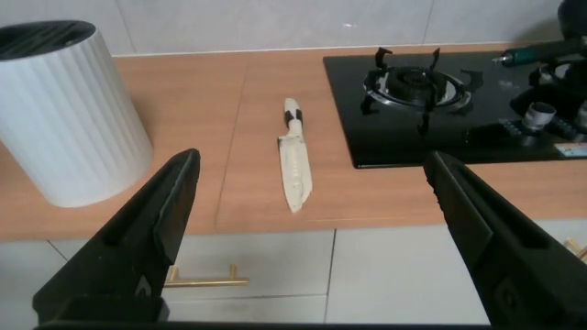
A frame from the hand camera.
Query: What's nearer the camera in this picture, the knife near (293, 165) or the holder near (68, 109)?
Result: The holder, by the look of it.
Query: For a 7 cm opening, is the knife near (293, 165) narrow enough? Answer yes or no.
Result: Yes
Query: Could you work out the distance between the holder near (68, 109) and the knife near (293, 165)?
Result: Looks like 280 mm.
